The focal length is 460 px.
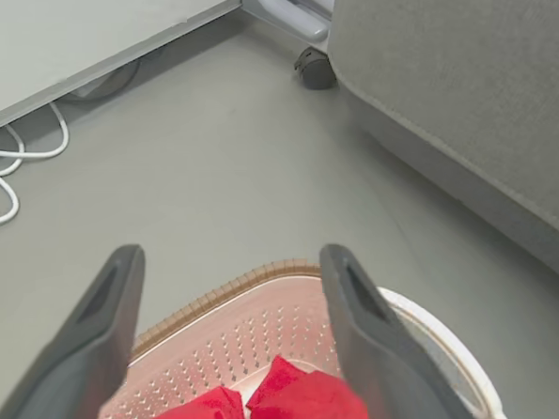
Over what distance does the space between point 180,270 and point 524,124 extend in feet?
1.16

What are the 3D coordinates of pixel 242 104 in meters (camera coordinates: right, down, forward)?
(-0.052, -0.151, 0.666)

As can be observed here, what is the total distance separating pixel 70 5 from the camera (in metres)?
0.52

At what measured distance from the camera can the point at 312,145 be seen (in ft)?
2.04

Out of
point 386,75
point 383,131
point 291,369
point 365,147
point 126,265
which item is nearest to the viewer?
point 126,265

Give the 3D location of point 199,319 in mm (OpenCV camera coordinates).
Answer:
(-55, 76, 311)

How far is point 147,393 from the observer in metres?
0.33

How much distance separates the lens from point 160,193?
56.8 centimetres

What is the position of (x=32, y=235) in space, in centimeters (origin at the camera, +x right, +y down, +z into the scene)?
(-29.3, 3.0, 52.5)

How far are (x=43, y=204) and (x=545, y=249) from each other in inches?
21.74

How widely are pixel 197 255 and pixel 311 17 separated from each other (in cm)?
38.3

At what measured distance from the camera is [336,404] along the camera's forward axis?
32.0 cm

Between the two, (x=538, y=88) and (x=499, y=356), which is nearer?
(x=538, y=88)

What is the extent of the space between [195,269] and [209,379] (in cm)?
15.1

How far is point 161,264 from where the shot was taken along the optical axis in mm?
506

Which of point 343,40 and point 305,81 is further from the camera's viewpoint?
point 305,81

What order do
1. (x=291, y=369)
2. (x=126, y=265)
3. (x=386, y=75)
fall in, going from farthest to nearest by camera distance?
(x=386, y=75) > (x=291, y=369) > (x=126, y=265)

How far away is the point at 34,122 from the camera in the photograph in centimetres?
63.2

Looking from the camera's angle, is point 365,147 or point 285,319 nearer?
point 285,319

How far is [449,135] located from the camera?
17.15 inches

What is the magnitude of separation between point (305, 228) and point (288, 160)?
0.11 meters

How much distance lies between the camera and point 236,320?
34.4cm

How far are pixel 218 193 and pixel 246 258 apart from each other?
10.3 centimetres
